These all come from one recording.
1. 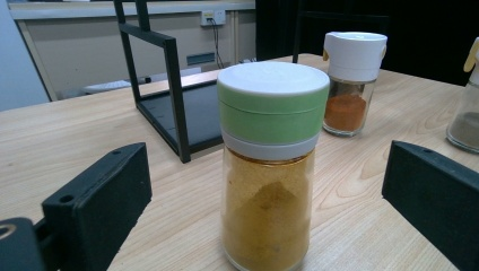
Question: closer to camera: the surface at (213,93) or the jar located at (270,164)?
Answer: the jar located at (270,164)

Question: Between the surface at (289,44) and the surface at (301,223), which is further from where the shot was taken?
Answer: the surface at (289,44)

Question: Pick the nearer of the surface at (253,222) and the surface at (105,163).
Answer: the surface at (105,163)

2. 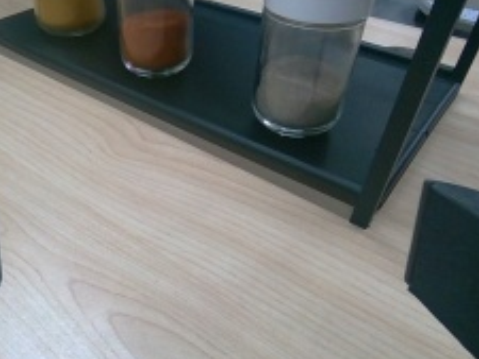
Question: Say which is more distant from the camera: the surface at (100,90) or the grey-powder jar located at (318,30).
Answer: the surface at (100,90)

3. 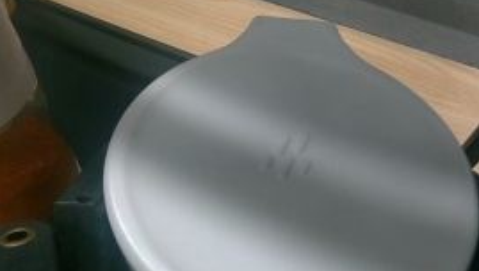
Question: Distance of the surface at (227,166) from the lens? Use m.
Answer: 0.074 meters

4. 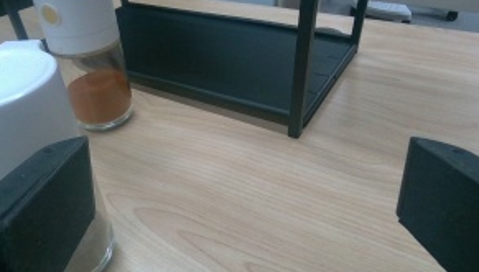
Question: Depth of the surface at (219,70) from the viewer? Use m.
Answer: 0.427 meters

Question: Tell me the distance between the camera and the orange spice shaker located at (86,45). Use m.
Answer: 0.295 meters

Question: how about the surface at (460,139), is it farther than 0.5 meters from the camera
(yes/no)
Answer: no

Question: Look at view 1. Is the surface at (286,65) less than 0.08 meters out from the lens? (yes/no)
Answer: no

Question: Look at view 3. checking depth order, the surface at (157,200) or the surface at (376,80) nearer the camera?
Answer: the surface at (157,200)

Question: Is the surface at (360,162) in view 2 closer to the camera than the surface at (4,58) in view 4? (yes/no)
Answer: no

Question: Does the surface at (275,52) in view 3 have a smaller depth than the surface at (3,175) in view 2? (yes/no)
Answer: yes

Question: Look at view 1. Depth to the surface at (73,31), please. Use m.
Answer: 1.407 meters

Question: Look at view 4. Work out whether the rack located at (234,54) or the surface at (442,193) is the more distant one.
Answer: the rack located at (234,54)

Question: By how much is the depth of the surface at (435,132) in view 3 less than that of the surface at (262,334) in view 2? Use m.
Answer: 0.144 meters

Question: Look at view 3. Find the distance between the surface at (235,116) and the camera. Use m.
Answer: 0.083 meters

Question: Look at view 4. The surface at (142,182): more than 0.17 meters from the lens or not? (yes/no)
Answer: yes

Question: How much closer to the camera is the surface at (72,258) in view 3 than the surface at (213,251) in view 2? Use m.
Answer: 0.190 meters

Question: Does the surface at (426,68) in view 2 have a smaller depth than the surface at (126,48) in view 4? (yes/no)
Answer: yes

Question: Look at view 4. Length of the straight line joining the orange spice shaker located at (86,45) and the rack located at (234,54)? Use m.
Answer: 0.208 meters

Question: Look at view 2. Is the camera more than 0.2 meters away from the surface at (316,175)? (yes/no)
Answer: yes

